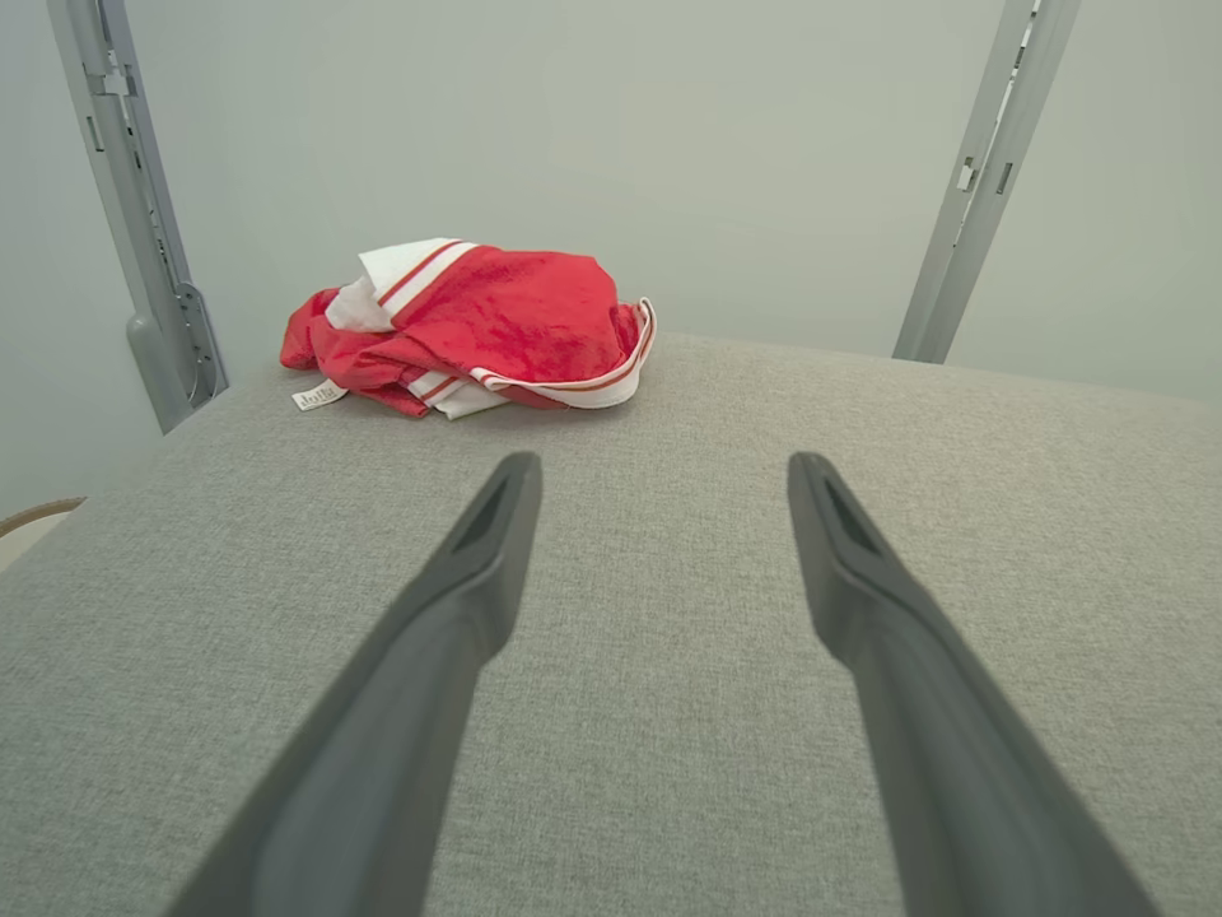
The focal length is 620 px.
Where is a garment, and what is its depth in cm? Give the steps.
Position in the image: (469, 329)
Edges: (458, 415), (480, 244)
Size in the image = sqrt((480 - 458)^2 + (415 - 244)^2) = 172 px
Physical size ≈ 10.2 cm
Distance from the camera = focal length * physical size / size in the image = 620 * 10.2 / 172 = 36.8 cm
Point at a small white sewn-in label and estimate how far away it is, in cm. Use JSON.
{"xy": [311, 399], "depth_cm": 38.6}
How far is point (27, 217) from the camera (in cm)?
55.7
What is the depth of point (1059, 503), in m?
0.344
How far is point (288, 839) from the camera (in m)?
0.050
